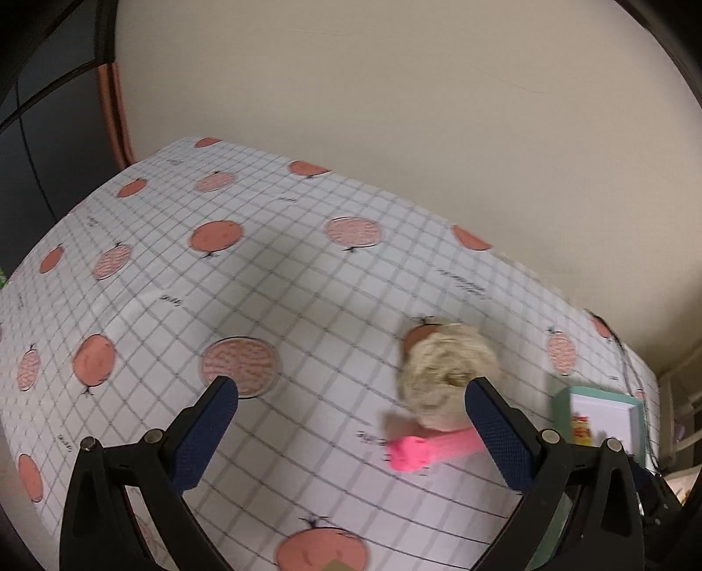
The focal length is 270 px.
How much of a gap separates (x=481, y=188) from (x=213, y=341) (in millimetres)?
402

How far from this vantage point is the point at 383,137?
36.6cm

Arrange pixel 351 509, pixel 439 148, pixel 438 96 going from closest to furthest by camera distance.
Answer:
pixel 351 509 < pixel 438 96 < pixel 439 148

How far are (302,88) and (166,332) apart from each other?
44.3 centimetres

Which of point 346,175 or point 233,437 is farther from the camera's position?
point 346,175

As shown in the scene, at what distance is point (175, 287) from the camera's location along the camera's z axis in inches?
9.93

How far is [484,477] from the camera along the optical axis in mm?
181

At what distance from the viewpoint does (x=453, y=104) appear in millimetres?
284

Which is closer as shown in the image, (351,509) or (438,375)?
(351,509)

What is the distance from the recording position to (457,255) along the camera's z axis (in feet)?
1.11

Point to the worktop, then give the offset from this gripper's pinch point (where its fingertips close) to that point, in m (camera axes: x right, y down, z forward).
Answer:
[271,286], offset (-0.080, -0.051, 0.140)

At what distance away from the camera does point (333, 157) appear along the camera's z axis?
421mm

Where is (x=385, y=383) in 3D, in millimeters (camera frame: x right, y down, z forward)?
(31, 71, 226)

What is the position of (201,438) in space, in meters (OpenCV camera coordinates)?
(-0.049, 0.045, 0.071)

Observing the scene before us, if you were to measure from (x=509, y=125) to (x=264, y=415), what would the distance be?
446 millimetres

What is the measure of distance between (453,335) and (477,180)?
0.27 meters

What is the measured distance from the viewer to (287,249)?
303mm

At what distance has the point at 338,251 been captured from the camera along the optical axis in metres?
0.31
